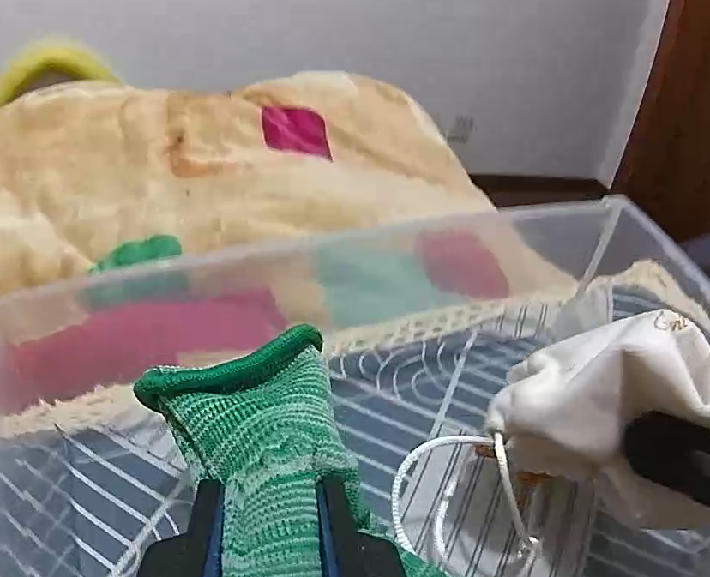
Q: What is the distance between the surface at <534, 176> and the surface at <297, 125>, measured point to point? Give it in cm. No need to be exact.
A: That's roughly 165cm.
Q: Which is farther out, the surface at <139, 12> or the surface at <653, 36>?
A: The surface at <653, 36> is further away.
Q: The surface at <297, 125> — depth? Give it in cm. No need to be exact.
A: Roughly 60cm.
